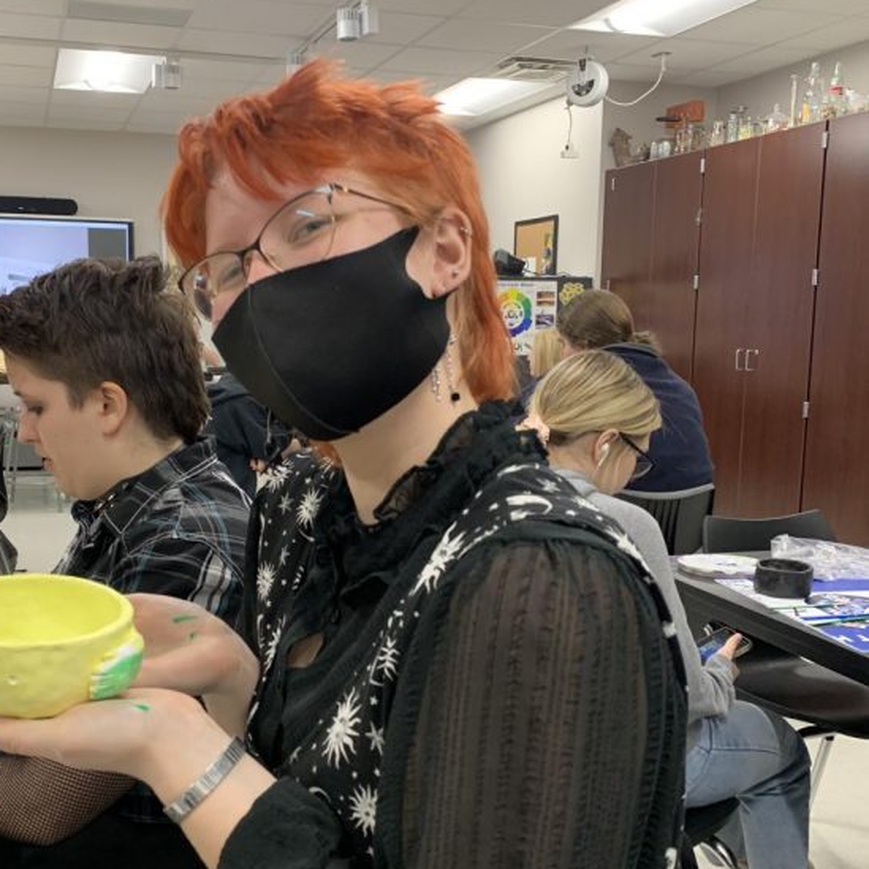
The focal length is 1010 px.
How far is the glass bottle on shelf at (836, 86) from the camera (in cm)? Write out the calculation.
Edge pixels: (839, 63), (829, 117)
Actual span ≈ 27.2 cm
Apparent span = √((839 − 829)² + (117 − 63)²) = 55 px
Depth = focal length × actual span ÷ apparent span = 1010 × 27.2 ÷ 55 = 499.5 cm
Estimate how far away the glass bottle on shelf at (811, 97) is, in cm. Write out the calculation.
Edge pixels: (817, 62), (809, 122)
Actual span ≈ 34.6 cm
Apparent span = √((817 − 809)² + (122 − 62)²) = 61 px
Depth = focal length × actual span ÷ apparent span = 1010 × 34.6 ÷ 61 = 572.9 cm
